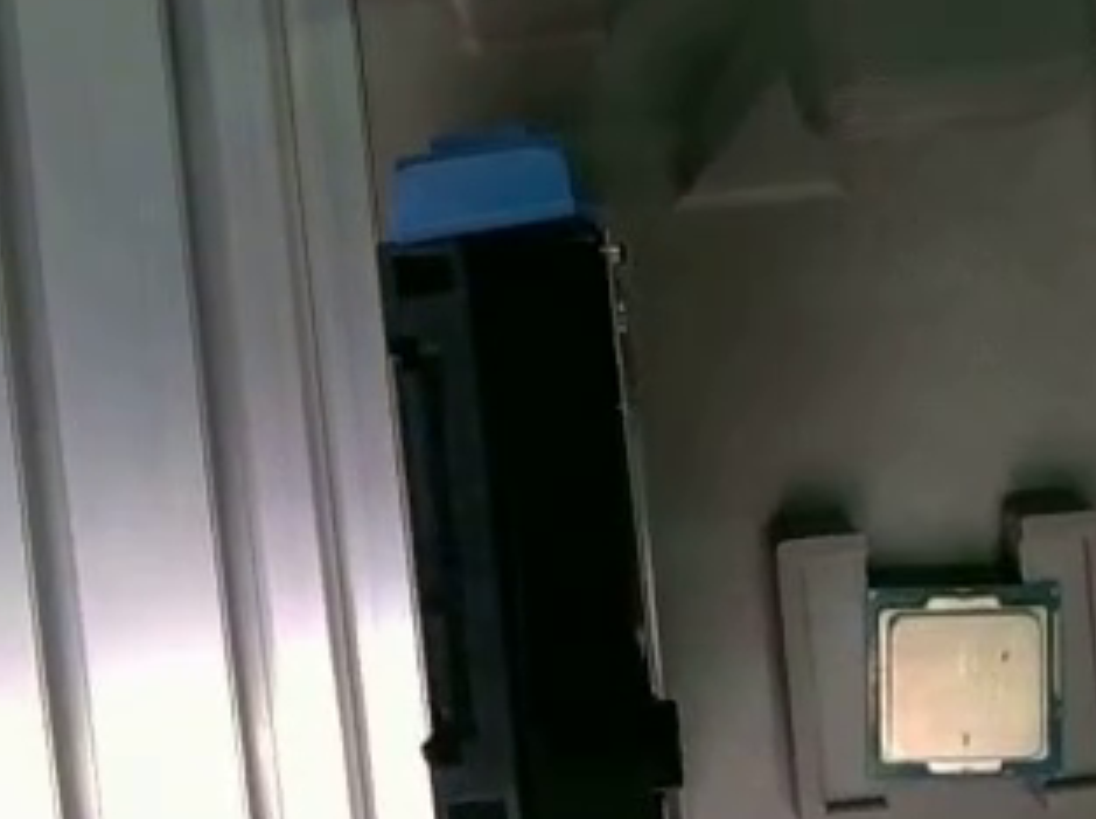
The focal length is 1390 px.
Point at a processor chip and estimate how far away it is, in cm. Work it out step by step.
Pixel: (961, 659)
Edge pixels: (870, 680), (1055, 680)
Size in pixels = 1055 − 870 = 185 px
Actual size ≈ 3.6 cm
Distance from the camera = focal length × actual size ÷ size in pixels = 1390 × 3.6 ÷ 185 = 27.0 cm
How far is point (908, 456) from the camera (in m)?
0.277
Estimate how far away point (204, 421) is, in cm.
28.9
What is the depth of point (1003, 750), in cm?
26.5
